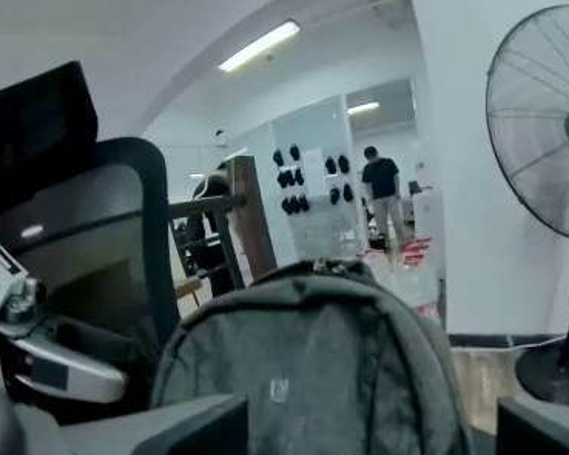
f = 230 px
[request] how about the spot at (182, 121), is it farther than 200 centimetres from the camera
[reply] yes
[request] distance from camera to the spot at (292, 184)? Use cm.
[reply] Roughly 369.0 centimetres from the viewpoint.
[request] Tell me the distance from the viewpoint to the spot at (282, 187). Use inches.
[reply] 149.8 inches.
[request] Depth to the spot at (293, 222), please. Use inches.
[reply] Around 151.5 inches.
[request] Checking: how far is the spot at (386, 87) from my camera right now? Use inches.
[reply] About 108.2 inches from the camera.
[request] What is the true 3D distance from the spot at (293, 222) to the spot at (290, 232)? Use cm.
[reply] Looks like 17.1 centimetres.
